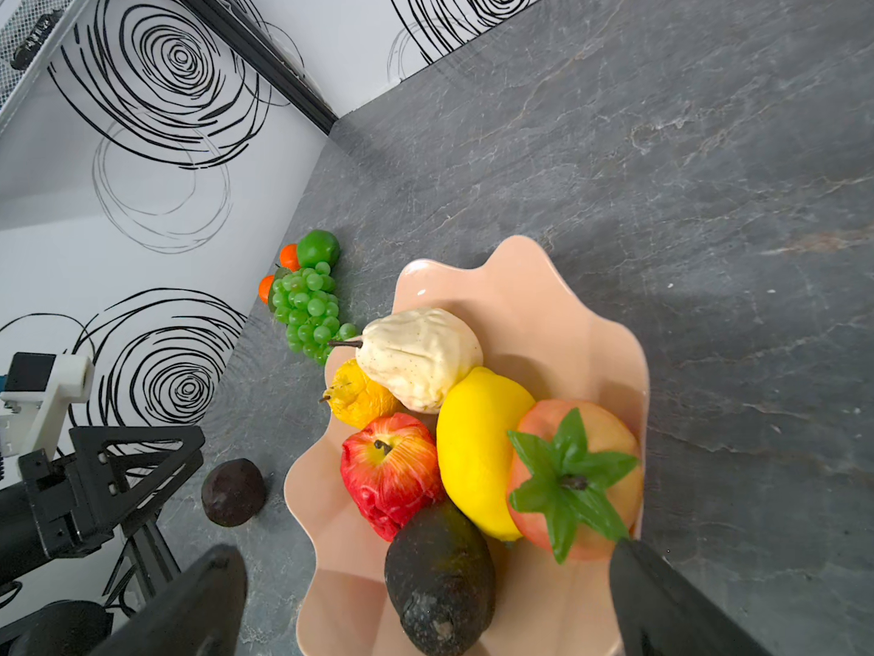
[request] Which way would a fan aimed from the green calyx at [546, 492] at the dark fruit at [234, 484] push the air, right or left as seen by the camera?
[reply] left
[request] Which one, the green calyx or the dark fruit at [234, 484], is not the rightmost of the two?
[reply] the dark fruit
